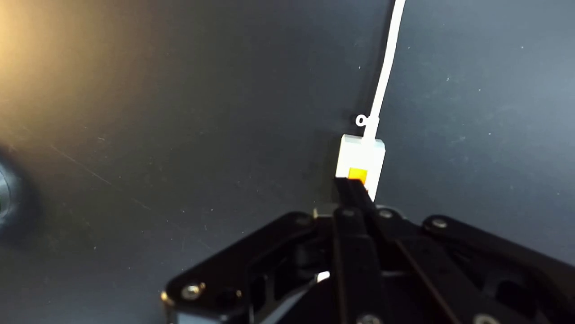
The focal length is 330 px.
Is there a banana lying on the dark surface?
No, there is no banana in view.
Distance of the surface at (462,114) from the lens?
15.0 in
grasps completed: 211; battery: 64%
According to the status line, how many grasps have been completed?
211 grasps have been completed.
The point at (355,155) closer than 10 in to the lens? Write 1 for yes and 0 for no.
0
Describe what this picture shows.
A black gripper reaches toward a white cable with a white rectangular end that has a yellow-orange patch, lying on a dark, scuffed surface.
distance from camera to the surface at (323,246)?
4.9 in
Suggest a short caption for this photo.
Black gripper over a white cable
